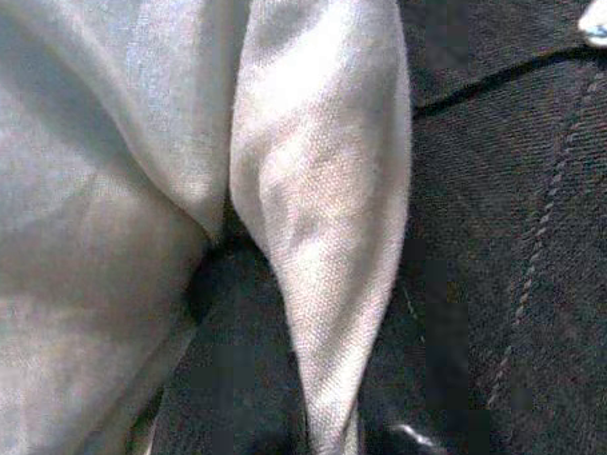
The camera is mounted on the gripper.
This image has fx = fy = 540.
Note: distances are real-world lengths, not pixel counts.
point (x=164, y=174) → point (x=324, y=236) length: 24 mm
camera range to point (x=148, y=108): 68 mm
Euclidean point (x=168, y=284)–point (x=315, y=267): 26 mm
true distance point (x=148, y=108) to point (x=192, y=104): 6 mm
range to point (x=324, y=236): 62 mm
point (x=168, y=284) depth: 77 mm
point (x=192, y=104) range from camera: 69 mm
